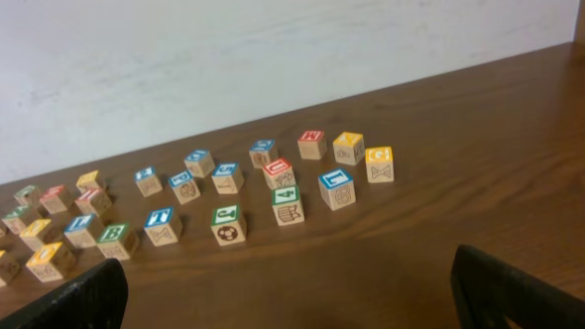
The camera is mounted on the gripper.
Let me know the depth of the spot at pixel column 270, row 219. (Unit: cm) 36.9 centimetres.
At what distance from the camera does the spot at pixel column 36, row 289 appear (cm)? 35.1 centimetres.
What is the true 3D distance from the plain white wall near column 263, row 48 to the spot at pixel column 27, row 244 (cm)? 45.9 centimetres.
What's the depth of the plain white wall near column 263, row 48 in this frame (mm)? 543 millimetres.
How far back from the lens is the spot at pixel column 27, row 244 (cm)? 43.0 centimetres.
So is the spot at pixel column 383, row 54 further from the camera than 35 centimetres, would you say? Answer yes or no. Yes.
